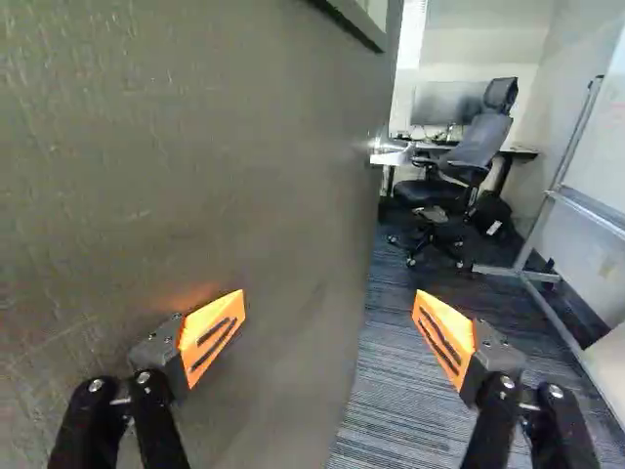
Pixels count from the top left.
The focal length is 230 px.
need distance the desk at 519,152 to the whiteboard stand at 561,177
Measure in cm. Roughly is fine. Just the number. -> 91
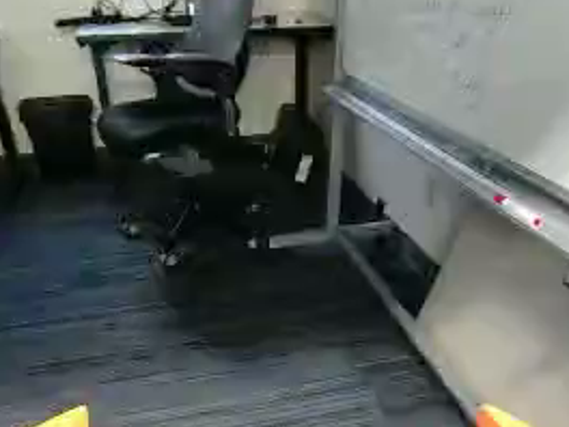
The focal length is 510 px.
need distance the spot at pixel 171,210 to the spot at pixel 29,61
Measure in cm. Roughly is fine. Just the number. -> 120
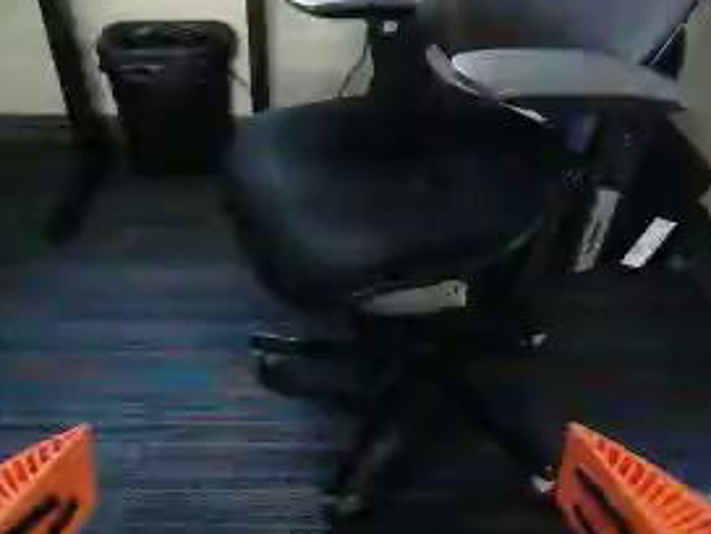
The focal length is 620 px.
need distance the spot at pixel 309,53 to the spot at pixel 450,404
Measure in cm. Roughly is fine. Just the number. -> 121
